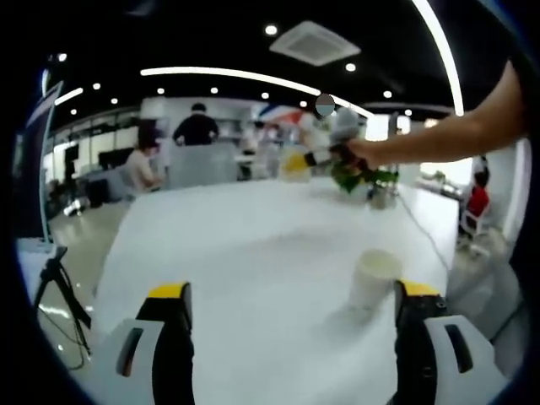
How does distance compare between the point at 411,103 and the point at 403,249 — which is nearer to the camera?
the point at 403,249

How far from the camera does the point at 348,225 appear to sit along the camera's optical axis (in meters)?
0.619

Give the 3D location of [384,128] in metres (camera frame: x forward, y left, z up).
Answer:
(4.995, -3.189, 2.634)

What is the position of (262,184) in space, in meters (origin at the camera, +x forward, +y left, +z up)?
(1.145, 0.166, 0.149)

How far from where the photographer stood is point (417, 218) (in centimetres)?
74.3

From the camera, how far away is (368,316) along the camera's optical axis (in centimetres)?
25.0

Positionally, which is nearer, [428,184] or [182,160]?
[182,160]

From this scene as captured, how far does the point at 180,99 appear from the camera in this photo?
3.543 metres

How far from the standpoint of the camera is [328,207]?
79.0 cm

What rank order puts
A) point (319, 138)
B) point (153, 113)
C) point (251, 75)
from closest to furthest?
point (319, 138) → point (251, 75) → point (153, 113)

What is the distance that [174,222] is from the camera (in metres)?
0.532

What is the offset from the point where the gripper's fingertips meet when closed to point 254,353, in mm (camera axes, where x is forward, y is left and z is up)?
(58, 45, -150)

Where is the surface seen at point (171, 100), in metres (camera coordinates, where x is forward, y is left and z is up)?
(3.419, 3.133, 2.855)

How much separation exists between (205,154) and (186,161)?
130 mm

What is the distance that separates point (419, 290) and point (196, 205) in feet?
2.598

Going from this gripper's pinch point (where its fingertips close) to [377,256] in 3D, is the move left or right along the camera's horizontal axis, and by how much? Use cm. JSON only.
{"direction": "right", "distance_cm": 13.9}

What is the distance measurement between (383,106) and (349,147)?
5437 mm

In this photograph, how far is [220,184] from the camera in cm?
110.8

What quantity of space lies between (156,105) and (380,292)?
18.047ft

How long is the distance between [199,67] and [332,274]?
378.7 cm

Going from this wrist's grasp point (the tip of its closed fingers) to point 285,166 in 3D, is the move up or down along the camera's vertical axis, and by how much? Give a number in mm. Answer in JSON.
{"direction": "up", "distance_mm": 137}

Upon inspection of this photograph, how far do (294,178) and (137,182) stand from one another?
79.68 inches

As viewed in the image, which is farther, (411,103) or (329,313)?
(411,103)

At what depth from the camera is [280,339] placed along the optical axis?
21.2 cm

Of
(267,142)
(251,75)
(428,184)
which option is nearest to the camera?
(428,184)

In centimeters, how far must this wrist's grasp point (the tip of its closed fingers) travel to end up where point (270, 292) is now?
21.3

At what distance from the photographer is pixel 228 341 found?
0.644ft
